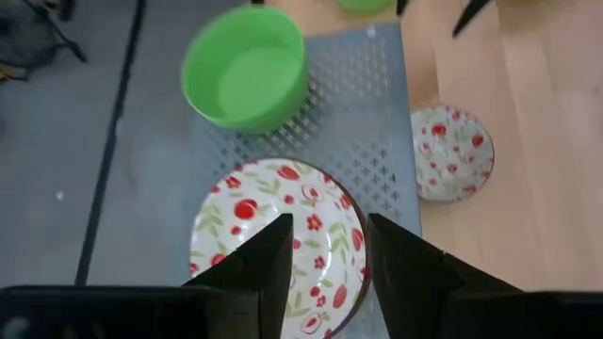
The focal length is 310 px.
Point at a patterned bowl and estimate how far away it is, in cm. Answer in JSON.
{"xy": [450, 137], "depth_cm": 40.0}
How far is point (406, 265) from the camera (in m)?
0.074
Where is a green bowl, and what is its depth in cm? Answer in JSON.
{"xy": [246, 60], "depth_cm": 32.4}
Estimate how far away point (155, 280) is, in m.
1.377
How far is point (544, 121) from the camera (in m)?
0.396
